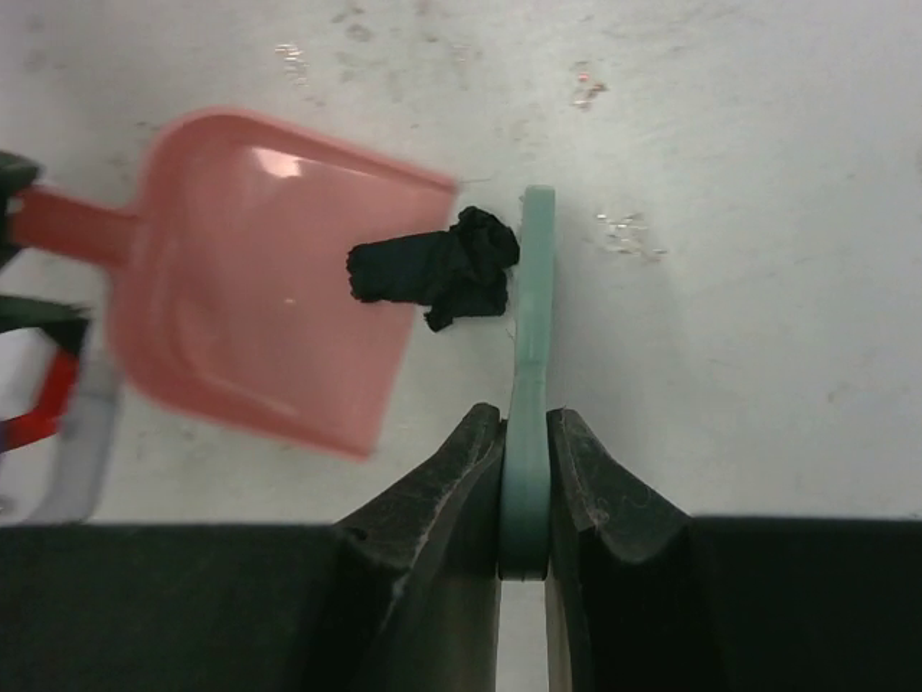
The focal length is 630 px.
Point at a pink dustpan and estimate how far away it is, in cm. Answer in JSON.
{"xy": [268, 274], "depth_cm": 30.3}
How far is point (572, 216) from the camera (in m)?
0.293
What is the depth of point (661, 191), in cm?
28.9
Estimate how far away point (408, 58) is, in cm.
28.1
